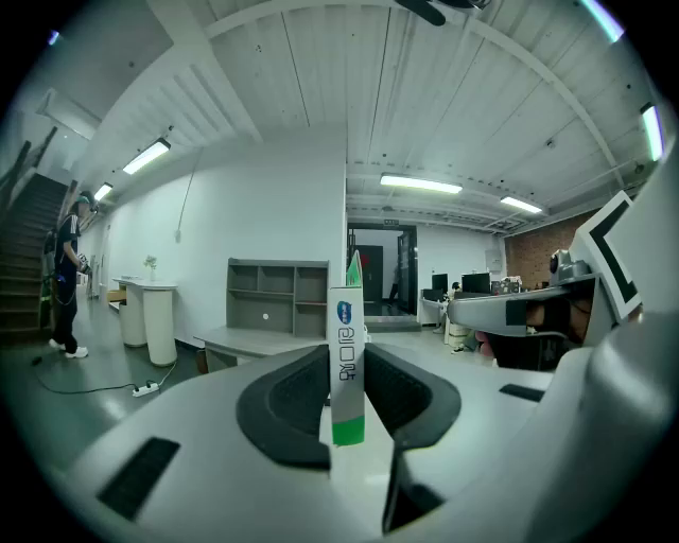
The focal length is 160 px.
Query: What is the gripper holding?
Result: A slim white and green box
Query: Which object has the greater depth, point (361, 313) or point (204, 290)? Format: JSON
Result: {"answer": "point (204, 290)"}
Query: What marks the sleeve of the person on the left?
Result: The dark shirt has light stripes on its sleeve.
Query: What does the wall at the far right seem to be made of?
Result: Reddish-brown brick
